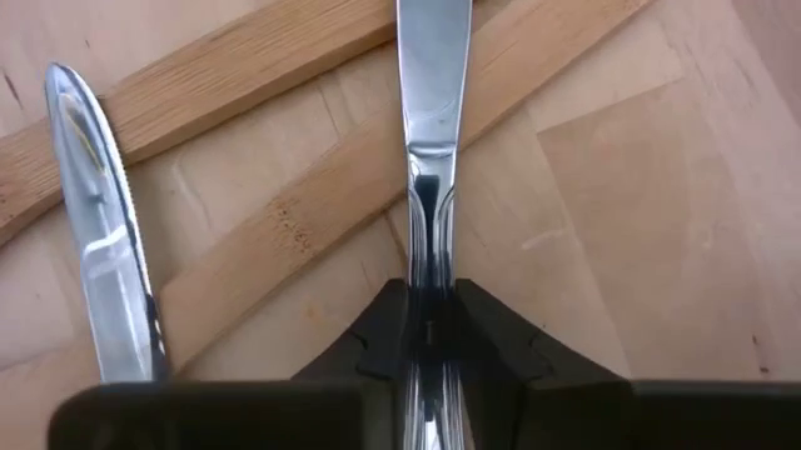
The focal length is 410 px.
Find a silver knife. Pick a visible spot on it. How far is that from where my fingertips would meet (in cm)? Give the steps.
Where the fingertips would meet: at (436, 295), depth ≈ 10.9 cm
Silver knife: at (123, 314), depth ≈ 9.1 cm
Forward = object depth - fingertip depth = 9.1 - 10.9 = -1.8 cm
Right of the fingertips ≈ -7.3 cm
Down from the fingertips ≈ 0.1 cm
Straight-line distance = sqrt(forward^2 + right^2 + down^2) = sqrt((-1.8)^2 + (-7.3)^2 + 0.1^2) = 7.5 cm
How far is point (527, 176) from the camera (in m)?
0.094
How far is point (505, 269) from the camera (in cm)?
9.4
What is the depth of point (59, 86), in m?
0.090
